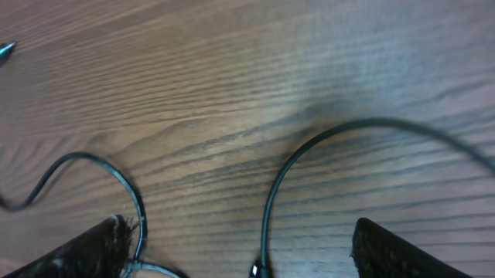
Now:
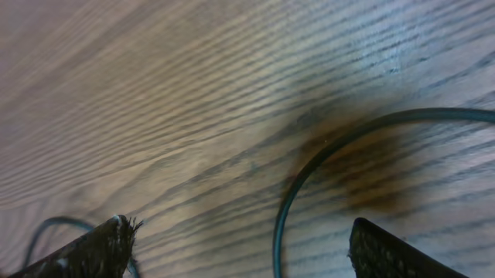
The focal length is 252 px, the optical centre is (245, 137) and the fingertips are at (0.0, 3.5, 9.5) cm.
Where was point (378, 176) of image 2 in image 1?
[354, 162]
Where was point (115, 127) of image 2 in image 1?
[149, 86]
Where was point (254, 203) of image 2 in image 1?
[257, 168]
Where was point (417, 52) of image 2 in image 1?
[399, 80]
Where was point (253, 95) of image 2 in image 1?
[274, 85]
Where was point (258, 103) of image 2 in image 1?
[277, 91]
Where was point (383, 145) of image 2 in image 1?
[361, 140]
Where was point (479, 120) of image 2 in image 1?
[429, 134]
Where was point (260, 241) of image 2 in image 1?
[255, 198]
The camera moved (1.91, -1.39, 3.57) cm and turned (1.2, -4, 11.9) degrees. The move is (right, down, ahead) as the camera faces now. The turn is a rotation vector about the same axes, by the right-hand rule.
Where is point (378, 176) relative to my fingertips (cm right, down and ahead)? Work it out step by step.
Match in image 1: (354, 162)
Lens distortion: small
Corrected for the turn = (354, 162) rotated by (-1.2, 4, -11.9) degrees = (379, 143)
Parallax in y = 143 − 176 = -33 px
Pixels from centre = 143 − 137 = 6 px
Depth = (focal length × move down − pixels from centre × move ahead) / parallax = (252 × (-1.39) − 6 × 3.57) / (-33) = (-350.28 − 21.42) / (-33) = -371.7 / (-33) = 11.3 cm
Right of the camera = (x − centre x) × depth / focal length = (378 − 245) × 11.3 / 252 = 6.0 cm
Down from the camera = (y − centre y) × depth / focal length = (176 − 137) × 11.3 / 252 = 1.7 cm
Offset = (right, down, depth) − fingertips = (6.0, 1.7, 11.3) − (0.0, 3.5, 9.5) = (6.0, -1.8, 1.8) cm
Between the fingers? no
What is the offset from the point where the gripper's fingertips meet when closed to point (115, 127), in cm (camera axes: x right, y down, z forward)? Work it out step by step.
Match in image 1: (149, 86)
Lens distortion: small
Corrected for the turn = (149, 86) rotated by (-1.2, 4, -11.9) degrees = (161, 111)
Parallax in x = 161 − 115 = 46 px
Pixels from centre = 161 − 245 = -84 px
Depth = (focal length × move right − pixels from centre × move ahead) / parallax = (252 × 1.91 − (-84) × 3.57) / 46 = (481.32 − (-299.88)) / 46 = 781.2 / 46 = 17.0 cm
Right of the camera = (x − centre x) × depth / focal length = (115 − 245) × 17.0 / 252 = -8.8 cm
Down from the camera = (y − centre y) × depth / focal length = (127 − 137) × 17.0 / 252 = -0.7 cm
Offset = (right, down, depth) − fingertips = (-8.8, -0.7, 17.0) − (0.0, 3.5, 9.5) = (-8.8, -4.2, 7.5) cm
Between the fingers? no
